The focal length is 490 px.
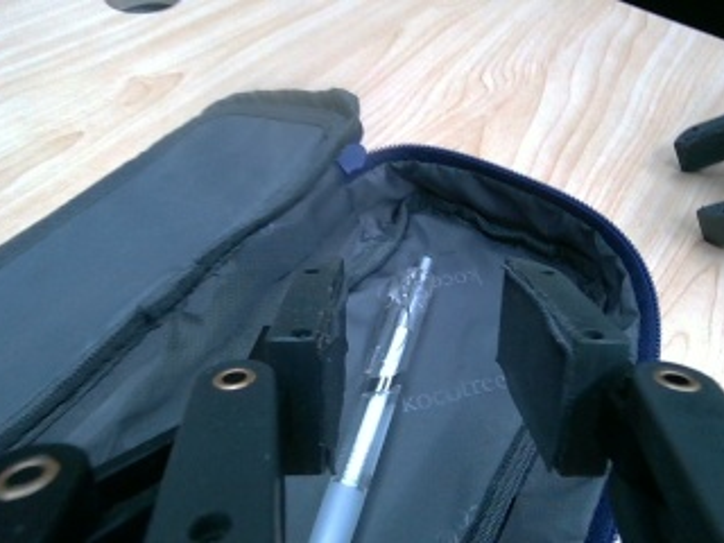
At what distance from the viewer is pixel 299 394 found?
0.242 feet

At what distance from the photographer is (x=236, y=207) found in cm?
17.3

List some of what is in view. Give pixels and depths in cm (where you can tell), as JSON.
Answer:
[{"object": "open grey fabric pencil case", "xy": [157, 261], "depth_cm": 16.2}, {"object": "clear silver-tipped pen", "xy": [376, 383]}]

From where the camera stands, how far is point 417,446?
0.161 m

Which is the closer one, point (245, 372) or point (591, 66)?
point (245, 372)

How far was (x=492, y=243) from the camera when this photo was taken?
207 mm

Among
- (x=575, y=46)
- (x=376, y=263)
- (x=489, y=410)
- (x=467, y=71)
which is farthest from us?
(x=575, y=46)

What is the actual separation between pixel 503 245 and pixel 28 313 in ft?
0.570

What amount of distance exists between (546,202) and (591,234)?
0.019 metres

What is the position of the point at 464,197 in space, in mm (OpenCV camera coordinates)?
(43, -31, 203)

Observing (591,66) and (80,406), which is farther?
(591,66)

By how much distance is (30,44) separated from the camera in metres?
0.293

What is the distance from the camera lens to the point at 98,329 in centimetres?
14.5

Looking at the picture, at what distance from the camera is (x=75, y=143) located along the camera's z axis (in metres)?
0.246

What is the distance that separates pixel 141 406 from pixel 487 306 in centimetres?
12.4

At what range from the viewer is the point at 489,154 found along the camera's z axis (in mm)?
260

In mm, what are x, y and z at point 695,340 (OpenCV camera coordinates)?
(139, 29, 199)

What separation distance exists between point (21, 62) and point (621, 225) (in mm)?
337
